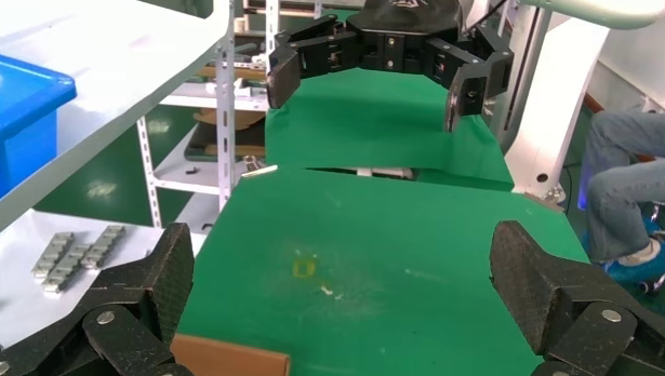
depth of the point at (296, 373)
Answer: About 534 mm.
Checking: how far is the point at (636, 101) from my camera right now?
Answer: About 3214 mm.
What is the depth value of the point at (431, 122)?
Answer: About 1408 mm.
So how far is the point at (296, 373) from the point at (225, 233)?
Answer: About 286 mm.
